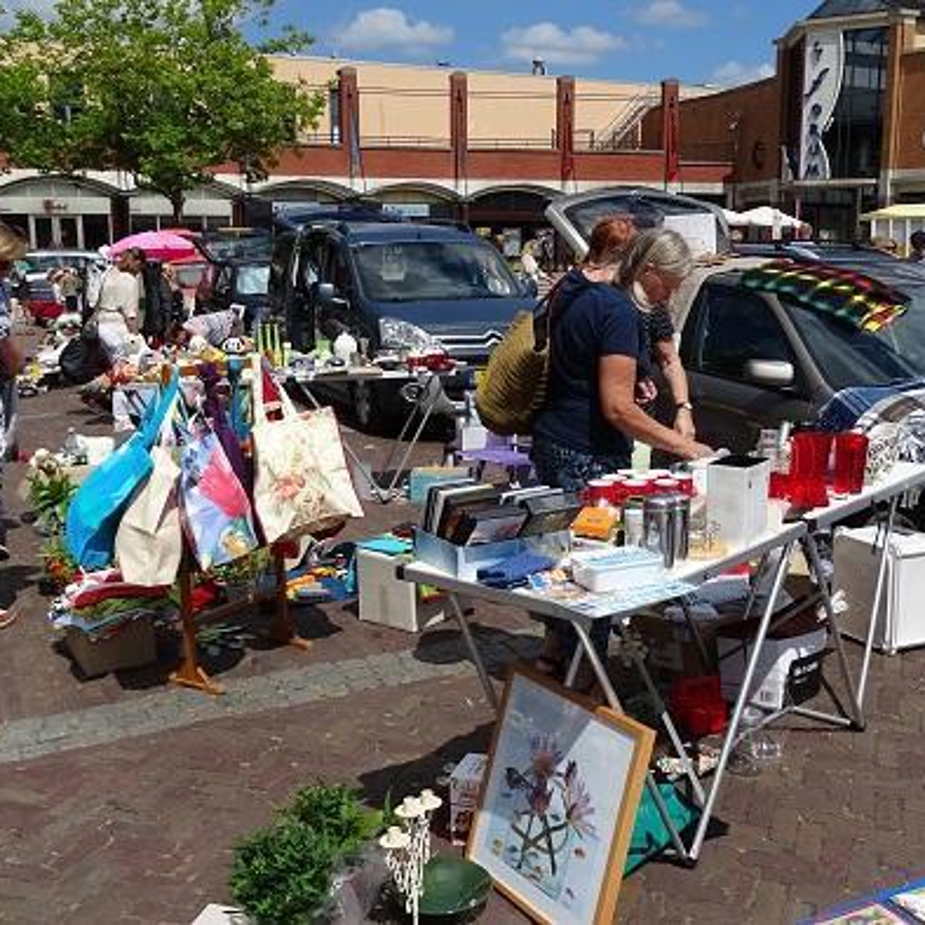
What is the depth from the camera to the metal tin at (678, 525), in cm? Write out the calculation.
Edges: (678, 494), (673, 563)
Real size parallel to the image plane: about 19.4 cm
Size in pixels = sqrt((678 - 673)^2 + (563 - 494)^2) = 69 px
Focal length: about 1170 px
Distance = focal length * real size / size in pixels = 1170 * 19.4 / 69 = 329.0 cm
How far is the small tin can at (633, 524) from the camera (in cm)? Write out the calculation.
Edges: (632, 497), (632, 546)
Real size parallel to the image plane: about 14.0 cm
Size in pixels = 546 - 497 = 49 px
Distance = focal length * real size / size in pixels = 1170 * 14.0 / 49 = 334.3 cm
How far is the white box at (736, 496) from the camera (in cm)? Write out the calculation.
Edges: (736, 454), (736, 549)
Real size parallel to the image plane: about 28.6 cm
Size in pixels = 549 - 454 = 95 px
Distance = focal length * real size / size in pixels = 1170 * 28.6 / 95 = 352.2 cm
